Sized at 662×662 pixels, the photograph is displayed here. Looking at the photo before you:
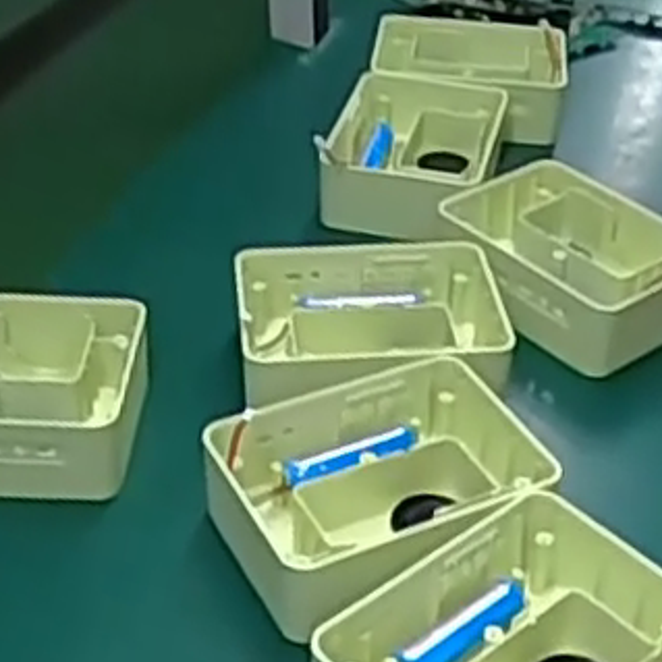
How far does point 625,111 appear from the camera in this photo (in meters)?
1.018

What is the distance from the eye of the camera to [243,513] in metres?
0.601

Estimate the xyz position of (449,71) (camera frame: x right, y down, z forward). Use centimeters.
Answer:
(8.7, -19.0, 97.0)

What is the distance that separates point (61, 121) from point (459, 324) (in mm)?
462

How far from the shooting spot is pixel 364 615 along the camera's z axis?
557mm

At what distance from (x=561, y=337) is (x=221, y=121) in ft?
1.326

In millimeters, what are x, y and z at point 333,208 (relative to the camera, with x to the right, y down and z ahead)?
(1, -79, 860)

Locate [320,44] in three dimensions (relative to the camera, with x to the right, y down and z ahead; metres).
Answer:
(-0.008, -0.234, 1.086)

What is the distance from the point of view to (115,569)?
62.5 cm

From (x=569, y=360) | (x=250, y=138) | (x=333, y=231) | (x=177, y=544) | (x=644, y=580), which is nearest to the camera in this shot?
(x=644, y=580)

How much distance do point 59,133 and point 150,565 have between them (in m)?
0.542

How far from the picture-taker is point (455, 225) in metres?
0.803

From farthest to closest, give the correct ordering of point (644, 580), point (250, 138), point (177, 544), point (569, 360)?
point (250, 138), point (569, 360), point (177, 544), point (644, 580)

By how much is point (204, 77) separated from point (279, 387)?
1.656 feet

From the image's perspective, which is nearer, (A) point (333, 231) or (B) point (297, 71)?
(A) point (333, 231)

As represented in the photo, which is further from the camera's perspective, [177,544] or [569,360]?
[569,360]

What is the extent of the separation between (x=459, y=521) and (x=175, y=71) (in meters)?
0.648

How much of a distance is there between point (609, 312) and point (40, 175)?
0.515 meters

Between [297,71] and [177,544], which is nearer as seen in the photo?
[177,544]

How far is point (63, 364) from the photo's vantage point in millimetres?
724

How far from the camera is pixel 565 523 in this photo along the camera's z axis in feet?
1.944

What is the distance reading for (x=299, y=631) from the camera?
58.0cm

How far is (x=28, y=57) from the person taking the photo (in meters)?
1.162
